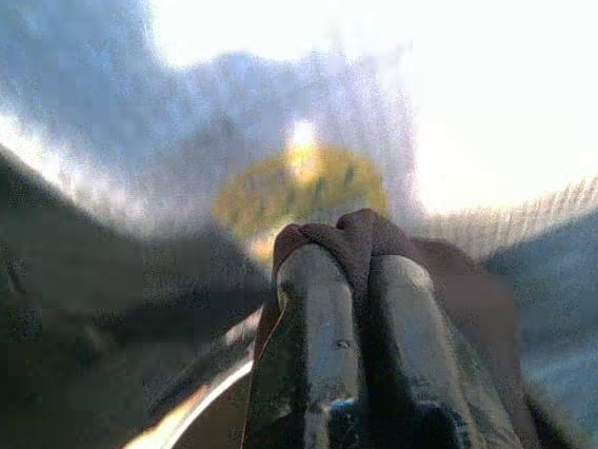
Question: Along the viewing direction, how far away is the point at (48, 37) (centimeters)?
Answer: 12.5 cm

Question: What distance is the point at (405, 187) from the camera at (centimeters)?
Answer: 20.5 cm

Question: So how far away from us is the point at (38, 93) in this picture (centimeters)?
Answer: 13.7 cm

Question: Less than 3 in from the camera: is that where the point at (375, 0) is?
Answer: Nope

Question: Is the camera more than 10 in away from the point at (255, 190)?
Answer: Nope

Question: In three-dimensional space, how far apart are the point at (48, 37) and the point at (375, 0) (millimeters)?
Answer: 99 mm

